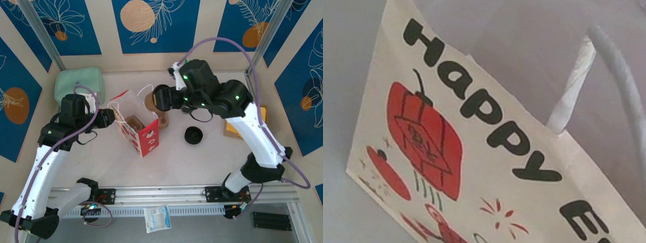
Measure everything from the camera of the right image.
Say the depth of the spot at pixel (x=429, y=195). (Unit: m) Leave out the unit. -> 0.239
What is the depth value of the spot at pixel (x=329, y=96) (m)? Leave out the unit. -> 0.386
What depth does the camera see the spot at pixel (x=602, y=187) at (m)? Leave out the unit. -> 0.132
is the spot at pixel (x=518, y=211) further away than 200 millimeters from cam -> No.
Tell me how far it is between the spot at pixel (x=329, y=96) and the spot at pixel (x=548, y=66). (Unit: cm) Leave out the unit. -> 18.1
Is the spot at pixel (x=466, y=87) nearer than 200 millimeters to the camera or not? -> Yes.
